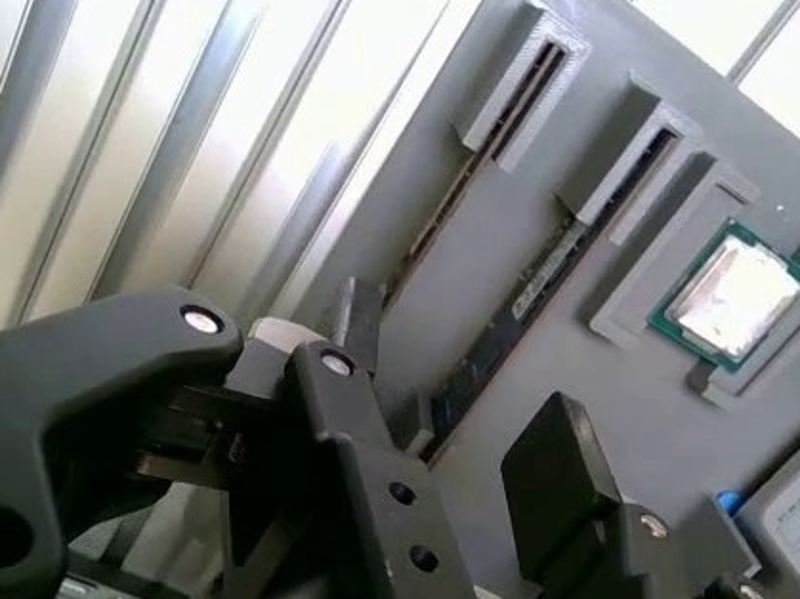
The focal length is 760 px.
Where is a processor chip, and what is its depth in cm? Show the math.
Location: (739, 289)
Endpoints: (693, 348), (772, 252)
Span in the image = sqrt((772 - 693)^2 + (348 - 252)^2) = 124 px
True span ≈ 3.5 cm
Distance = focal length * true span / span in the image = 760 * 3.5 / 124 = 21.5 cm
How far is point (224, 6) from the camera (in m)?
0.192
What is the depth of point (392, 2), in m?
0.193
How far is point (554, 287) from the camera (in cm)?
20.3
